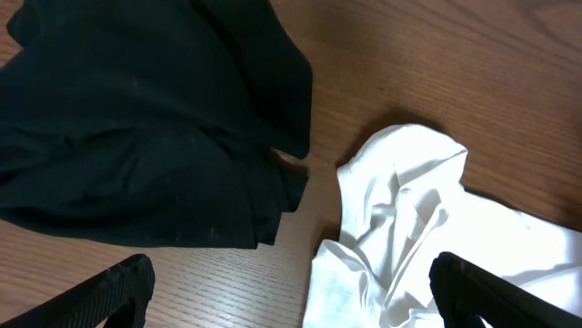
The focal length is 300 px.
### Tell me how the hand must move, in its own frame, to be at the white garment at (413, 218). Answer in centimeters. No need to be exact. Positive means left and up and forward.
-12, -11, +17

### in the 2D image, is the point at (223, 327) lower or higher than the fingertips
lower

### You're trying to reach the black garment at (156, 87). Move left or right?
left

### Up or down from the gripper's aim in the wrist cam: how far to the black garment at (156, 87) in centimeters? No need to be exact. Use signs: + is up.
+2

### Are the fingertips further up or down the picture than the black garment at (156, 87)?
down

